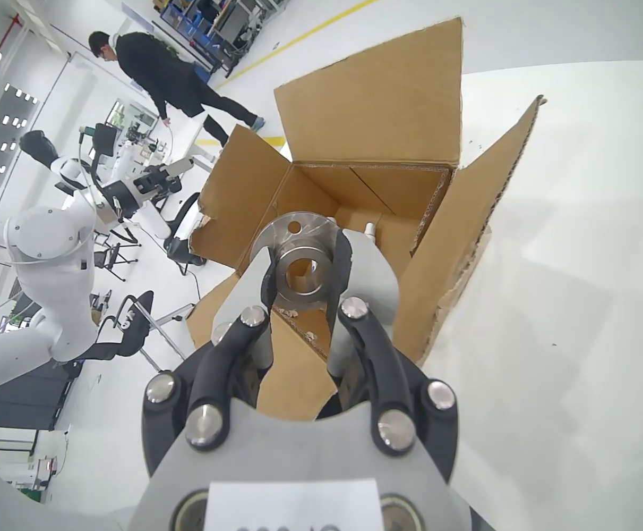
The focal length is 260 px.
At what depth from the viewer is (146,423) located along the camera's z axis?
0.06 metres

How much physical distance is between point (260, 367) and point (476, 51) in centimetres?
176.6

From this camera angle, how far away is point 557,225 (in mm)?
310

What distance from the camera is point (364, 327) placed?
82 millimetres

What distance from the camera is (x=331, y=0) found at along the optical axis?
256.4cm

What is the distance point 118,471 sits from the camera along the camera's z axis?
204.7 centimetres

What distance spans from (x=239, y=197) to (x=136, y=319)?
1768mm

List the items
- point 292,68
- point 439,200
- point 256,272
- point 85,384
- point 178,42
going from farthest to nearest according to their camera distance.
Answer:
point 178,42 → point 85,384 → point 292,68 → point 439,200 → point 256,272

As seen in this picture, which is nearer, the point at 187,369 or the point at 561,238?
the point at 187,369

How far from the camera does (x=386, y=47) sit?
233mm

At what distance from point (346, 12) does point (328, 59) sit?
629 mm

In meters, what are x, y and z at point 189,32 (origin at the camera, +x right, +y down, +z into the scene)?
(-2.189, -3.841, 3.717)

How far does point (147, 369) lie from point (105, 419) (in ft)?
2.97

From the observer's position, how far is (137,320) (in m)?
1.67

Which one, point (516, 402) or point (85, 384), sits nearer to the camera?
point (516, 402)

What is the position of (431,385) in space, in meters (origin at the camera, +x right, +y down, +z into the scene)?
(0.030, 0.033, 0.072)

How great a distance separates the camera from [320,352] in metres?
0.28

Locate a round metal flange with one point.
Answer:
(301, 260)
